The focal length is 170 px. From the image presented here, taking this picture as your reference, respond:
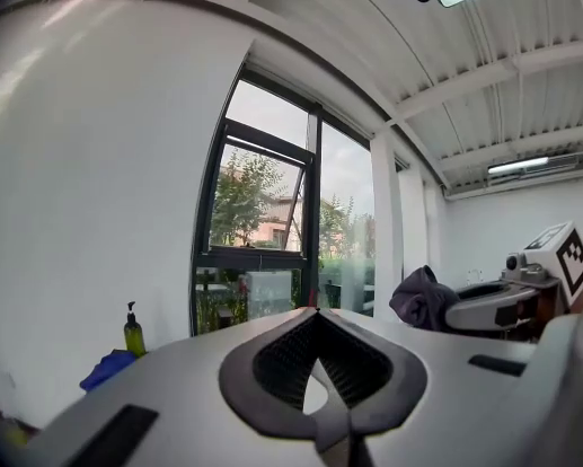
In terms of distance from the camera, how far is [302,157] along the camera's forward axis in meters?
1.253

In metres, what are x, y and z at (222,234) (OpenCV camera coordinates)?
(-0.417, 0.005, 1.014)

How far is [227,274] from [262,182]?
2.186 feet

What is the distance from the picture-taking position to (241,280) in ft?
3.644

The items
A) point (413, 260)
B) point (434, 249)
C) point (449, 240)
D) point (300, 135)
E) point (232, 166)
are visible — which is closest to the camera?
point (232, 166)

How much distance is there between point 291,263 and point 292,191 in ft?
1.825

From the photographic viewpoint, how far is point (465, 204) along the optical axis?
8.729 ft

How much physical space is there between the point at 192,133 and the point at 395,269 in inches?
71.22

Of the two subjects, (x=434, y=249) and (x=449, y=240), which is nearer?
(x=434, y=249)

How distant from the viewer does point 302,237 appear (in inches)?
49.14

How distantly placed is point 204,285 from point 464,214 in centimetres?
475.6

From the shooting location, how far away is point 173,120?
1.975 ft

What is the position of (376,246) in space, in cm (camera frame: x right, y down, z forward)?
(84.6, 13.6, 157.2)

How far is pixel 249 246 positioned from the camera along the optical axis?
1.095m

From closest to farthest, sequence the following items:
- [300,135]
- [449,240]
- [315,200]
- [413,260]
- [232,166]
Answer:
[232,166], [315,200], [300,135], [413,260], [449,240]

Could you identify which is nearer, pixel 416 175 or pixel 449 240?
pixel 416 175

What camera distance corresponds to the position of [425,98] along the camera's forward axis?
116.8cm

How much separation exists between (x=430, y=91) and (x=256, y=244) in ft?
7.528

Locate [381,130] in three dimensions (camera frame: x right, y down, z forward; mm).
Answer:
(1023, -1218, 1616)

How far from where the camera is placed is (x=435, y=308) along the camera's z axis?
0.374ft

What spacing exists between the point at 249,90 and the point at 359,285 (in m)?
2.159

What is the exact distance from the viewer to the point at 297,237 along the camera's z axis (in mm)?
1288
